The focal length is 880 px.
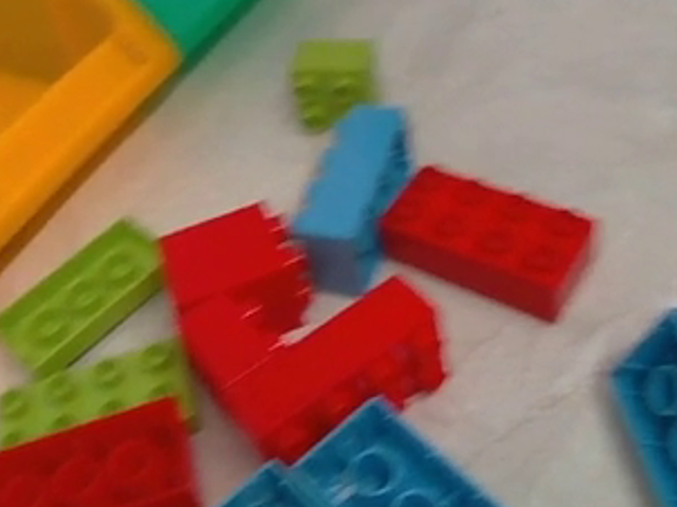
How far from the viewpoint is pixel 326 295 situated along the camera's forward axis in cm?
30.4

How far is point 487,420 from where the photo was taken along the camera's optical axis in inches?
10.39

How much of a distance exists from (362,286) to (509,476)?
0.079 m

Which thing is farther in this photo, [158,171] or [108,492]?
[158,171]

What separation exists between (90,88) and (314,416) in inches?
6.77

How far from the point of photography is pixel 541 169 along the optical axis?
32.7 cm

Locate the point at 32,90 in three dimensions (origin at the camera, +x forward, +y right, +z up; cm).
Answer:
(40.9, -14.6, 7.8)

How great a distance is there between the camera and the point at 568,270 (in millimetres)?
272

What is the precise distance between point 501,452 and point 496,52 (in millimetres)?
187

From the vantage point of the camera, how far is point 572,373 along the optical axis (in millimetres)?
270

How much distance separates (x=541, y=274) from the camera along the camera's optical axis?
0.272 metres

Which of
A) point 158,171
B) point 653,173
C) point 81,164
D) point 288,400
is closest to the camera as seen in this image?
point 288,400

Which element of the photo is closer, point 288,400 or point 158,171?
point 288,400

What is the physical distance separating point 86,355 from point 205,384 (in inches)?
1.95

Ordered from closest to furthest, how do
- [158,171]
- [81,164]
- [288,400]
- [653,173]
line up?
[288,400] < [653,173] < [81,164] < [158,171]

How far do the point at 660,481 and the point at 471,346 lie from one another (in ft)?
0.232

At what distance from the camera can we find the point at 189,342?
260mm

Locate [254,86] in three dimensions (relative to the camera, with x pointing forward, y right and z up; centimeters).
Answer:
(38.9, -3.8, 7.5)

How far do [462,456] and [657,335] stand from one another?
64 millimetres

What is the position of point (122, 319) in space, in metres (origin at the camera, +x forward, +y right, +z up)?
(0.310, -0.077, -0.023)

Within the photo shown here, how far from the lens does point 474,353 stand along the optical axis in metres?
0.279

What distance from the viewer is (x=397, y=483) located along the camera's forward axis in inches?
9.06

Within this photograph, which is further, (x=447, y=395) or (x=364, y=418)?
(x=447, y=395)
